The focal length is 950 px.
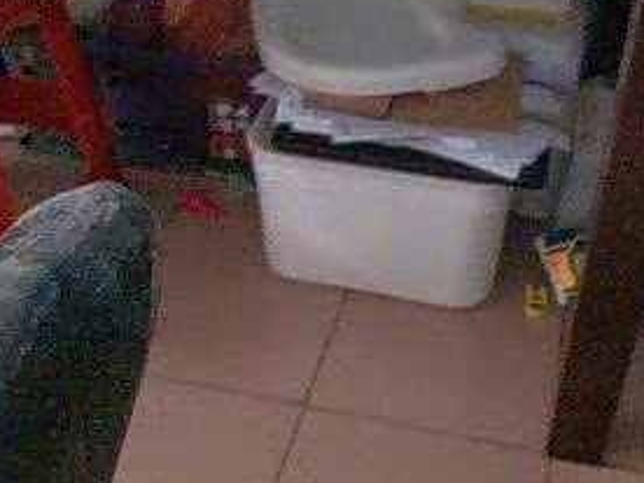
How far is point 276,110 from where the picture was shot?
3.635ft

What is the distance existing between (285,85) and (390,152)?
0.150 meters

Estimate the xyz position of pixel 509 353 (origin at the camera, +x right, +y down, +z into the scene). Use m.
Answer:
(0.223, 0.131, 1.123)

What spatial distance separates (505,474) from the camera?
99.3 centimetres

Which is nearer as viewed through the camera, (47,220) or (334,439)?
(47,220)

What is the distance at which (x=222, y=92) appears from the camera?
1.330 metres

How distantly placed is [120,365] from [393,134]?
968 mm

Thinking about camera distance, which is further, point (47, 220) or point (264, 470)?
point (264, 470)

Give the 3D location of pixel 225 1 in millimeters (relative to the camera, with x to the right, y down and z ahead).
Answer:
(-130, -325, 1270)

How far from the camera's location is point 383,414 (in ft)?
3.467

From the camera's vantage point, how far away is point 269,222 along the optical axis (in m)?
1.178

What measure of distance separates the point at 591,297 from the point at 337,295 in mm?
411

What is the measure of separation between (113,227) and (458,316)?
3.619 ft

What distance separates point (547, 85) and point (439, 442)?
1.430 feet

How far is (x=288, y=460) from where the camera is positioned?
1012mm

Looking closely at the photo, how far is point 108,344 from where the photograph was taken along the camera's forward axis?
3.41 inches

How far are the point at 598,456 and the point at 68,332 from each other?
3.236 feet

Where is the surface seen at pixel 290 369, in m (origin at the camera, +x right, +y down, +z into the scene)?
(-0.035, 0.145, 1.107)

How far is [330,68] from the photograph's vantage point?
3.538ft

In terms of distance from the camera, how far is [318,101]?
107.7cm
